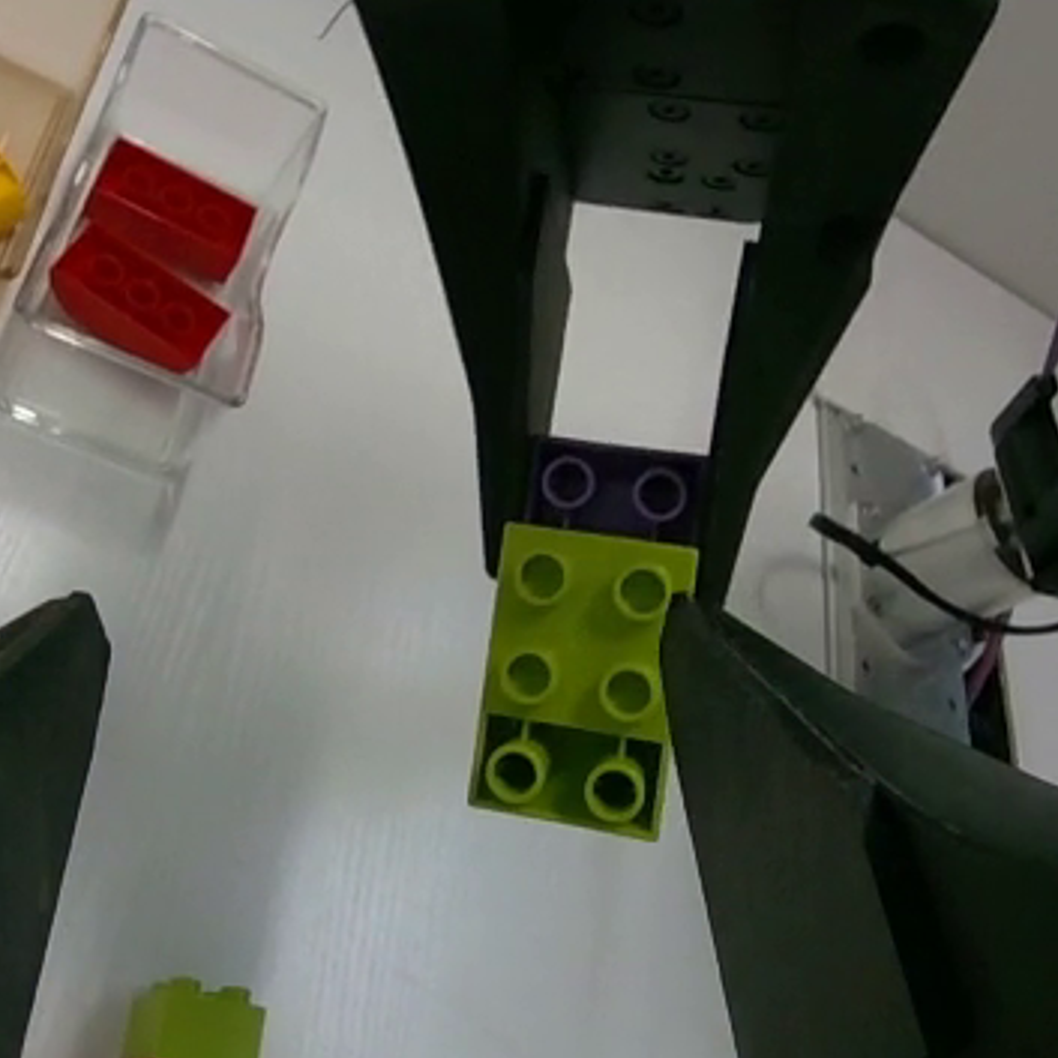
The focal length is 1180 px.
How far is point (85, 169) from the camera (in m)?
0.479
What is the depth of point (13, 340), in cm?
43.6
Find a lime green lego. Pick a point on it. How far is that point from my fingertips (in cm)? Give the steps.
Where the fingertips would meet: at (377, 630), depth ≈ 14.9 cm
Lime green lego: at (184, 1023), depth ≈ 33.3 cm
Ahead = object depth - fingertip depth = 33.3 - 14.9 = 18.4 cm
Right of the fingertips ≈ -6.3 cm
Down from the fingertips ≈ 13.5 cm
Straight-line distance = √(ahead² + right² + down²) = √(18.4² + (-6.3)² + 13.5²) = 23.7 cm
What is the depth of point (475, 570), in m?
0.495
